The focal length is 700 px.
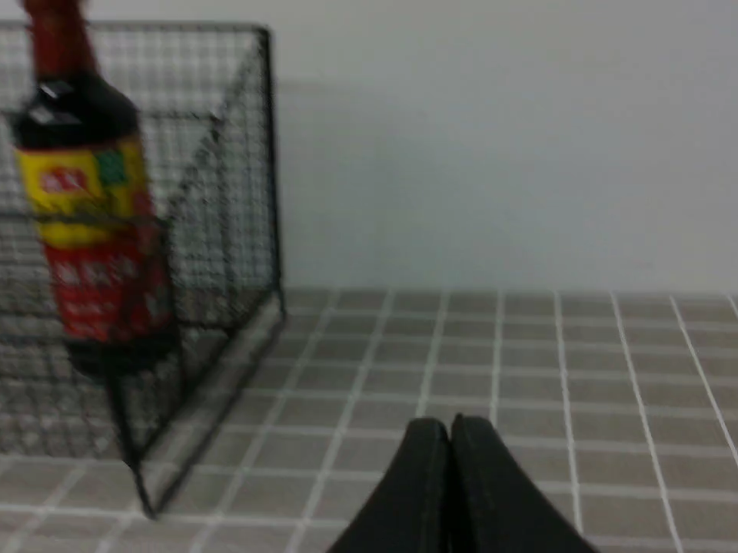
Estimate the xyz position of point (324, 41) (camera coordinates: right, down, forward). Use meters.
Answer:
(-0.032, -0.174, 0.525)

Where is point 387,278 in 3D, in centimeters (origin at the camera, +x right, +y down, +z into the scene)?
(1.6, 0.2, 60.7)

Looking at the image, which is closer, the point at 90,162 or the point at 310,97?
the point at 90,162

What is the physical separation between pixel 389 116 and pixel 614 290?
0.236 meters

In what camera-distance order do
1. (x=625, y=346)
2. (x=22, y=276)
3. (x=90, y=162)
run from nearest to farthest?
(x=90, y=162) < (x=625, y=346) < (x=22, y=276)

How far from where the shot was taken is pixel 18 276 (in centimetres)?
61.9

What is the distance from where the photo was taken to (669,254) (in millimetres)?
573

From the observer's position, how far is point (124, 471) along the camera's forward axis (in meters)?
0.403

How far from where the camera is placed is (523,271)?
588mm

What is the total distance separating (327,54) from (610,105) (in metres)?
0.217

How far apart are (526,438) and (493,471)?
12.65 inches

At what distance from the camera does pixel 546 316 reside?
524 mm

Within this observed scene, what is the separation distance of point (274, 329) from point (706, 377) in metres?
0.304

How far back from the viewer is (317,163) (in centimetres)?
57.2

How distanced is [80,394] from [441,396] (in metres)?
0.234

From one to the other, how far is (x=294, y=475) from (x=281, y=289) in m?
0.212

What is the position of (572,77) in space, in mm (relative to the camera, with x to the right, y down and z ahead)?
(153, -150, 517)

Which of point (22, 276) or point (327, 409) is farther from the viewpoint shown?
point (22, 276)

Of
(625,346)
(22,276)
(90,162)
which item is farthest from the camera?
(22,276)

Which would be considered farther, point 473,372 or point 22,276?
point 22,276

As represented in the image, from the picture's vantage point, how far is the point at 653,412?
0.413 m

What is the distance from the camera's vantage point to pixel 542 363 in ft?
1.523

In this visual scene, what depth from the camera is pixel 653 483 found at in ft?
1.175
